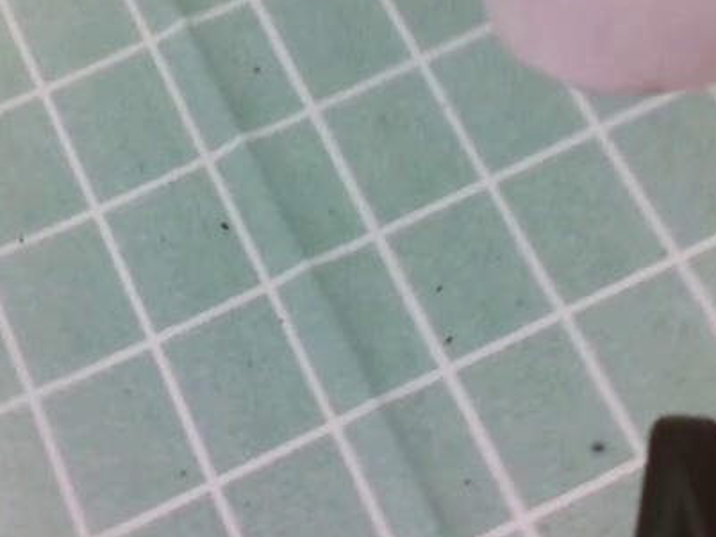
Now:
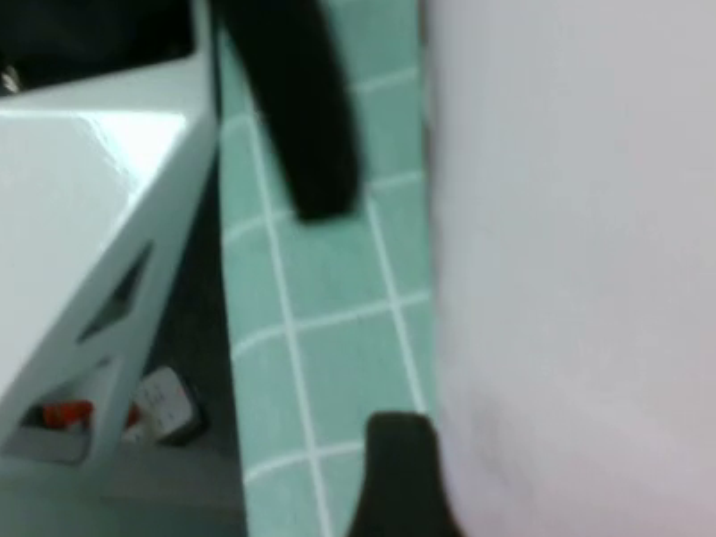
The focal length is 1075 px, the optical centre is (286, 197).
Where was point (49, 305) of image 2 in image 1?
out of view
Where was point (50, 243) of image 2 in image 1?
out of view
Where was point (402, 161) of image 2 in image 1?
out of view
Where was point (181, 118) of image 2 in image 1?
out of view
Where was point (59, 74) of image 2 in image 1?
out of view
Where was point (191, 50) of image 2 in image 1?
out of view
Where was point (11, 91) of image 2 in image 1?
out of view
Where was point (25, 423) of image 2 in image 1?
out of view
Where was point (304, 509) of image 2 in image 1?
out of view
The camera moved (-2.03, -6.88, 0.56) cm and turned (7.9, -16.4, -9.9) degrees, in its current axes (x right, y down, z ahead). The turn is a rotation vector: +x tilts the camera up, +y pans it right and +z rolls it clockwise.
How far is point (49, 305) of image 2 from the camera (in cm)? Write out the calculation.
In image 1: out of view, so can't triangulate
Depth by eye ≈ 47.8 cm
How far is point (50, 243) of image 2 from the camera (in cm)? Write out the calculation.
In image 1: out of view, so can't triangulate
Depth by eye ≈ 47.4 cm
